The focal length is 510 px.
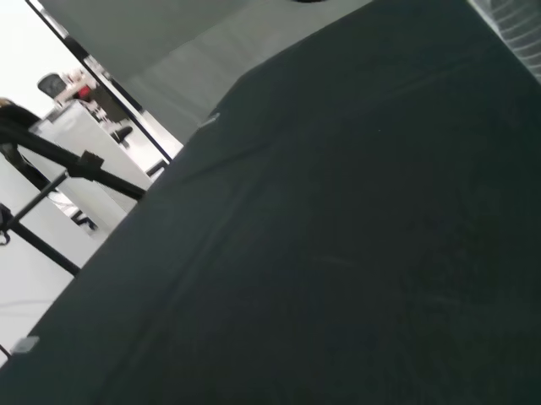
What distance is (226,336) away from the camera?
1.105 feet

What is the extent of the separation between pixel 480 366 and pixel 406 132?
220mm

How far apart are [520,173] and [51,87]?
684.4cm

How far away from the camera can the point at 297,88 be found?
654mm

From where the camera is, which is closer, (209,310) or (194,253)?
(209,310)

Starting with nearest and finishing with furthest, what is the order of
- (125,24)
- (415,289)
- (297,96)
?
(415,289) < (297,96) < (125,24)

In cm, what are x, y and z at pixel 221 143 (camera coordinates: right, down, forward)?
(-6.8, -7.8, 67.4)

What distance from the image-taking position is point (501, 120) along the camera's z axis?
33.3cm

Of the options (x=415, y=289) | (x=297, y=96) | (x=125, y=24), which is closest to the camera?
(x=415, y=289)

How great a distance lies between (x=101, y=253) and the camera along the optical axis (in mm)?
626

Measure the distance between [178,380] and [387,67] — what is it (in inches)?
14.14

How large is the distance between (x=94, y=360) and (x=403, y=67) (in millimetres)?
382

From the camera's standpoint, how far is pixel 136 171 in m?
2.806

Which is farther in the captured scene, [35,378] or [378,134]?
[35,378]

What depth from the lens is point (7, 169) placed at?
266.7 centimetres

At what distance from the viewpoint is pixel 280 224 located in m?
0.408

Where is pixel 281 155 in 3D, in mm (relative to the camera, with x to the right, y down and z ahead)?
(8, -48, 515)

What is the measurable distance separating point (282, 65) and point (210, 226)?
388mm

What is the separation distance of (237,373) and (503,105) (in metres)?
0.242

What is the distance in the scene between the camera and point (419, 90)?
43.7cm

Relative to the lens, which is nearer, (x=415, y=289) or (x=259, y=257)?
(x=415, y=289)

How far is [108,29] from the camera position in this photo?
2035 millimetres

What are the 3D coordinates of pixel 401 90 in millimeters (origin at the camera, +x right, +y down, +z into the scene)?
(114, -101, 461)
